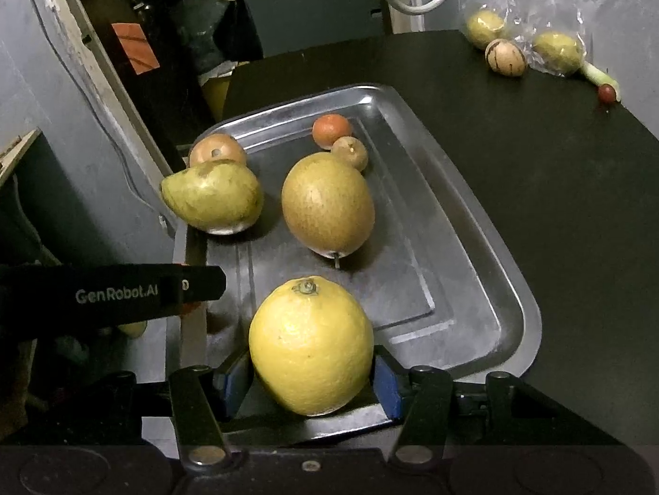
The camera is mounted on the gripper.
Prompt: Compared to 2.5 cm, is the lemon @ (x=311, y=344) wider? Return a boolean.
Response: true

Prompt: which of the pear @ (x=327, y=202) and the lemon @ (x=311, y=344) does the camera see from farther away
Response: the pear

